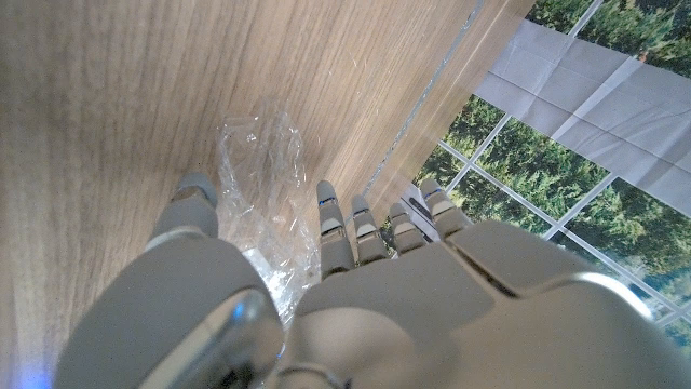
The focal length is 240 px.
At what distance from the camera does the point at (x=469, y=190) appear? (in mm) I'd estimate 554 mm.
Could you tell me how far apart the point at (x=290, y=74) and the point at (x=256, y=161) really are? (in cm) I get 6.0 cm.
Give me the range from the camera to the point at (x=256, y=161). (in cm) Its depth is about 17.5 cm.
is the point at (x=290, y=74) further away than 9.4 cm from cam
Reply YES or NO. YES
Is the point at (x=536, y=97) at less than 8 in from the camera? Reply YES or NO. NO
